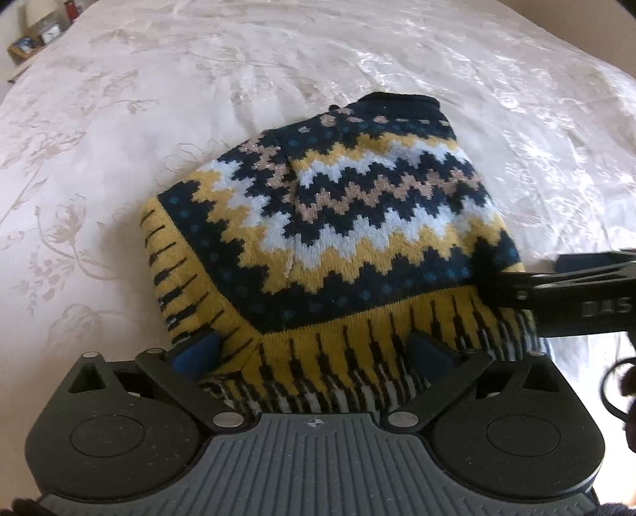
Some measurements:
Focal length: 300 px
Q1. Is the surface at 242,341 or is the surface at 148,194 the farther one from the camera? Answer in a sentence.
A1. Of the surface at 242,341 and the surface at 148,194, the more remote from the camera is the surface at 148,194.

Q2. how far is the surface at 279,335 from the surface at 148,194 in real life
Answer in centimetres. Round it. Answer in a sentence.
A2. The actual distance between the surface at 148,194 and the surface at 279,335 is close to 14cm.

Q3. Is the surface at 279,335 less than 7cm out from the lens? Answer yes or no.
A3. No.

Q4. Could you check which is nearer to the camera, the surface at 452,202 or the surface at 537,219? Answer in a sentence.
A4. Comparing the surface at 452,202 and the surface at 537,219, the smaller distance from the camera belongs to the surface at 452,202.

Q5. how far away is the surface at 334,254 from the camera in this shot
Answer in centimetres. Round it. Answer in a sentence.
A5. Looking through the camera, the surface at 334,254 is about 14cm away.

